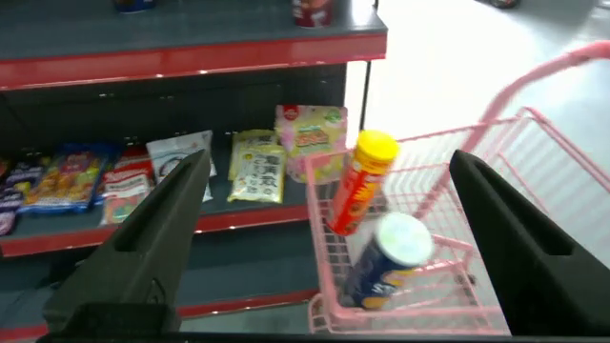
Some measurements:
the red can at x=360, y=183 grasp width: 5.7 centimeters
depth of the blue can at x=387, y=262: 33.3 centimeters
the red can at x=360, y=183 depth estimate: 48.7 centimeters
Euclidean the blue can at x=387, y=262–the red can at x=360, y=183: 17.4 centimeters
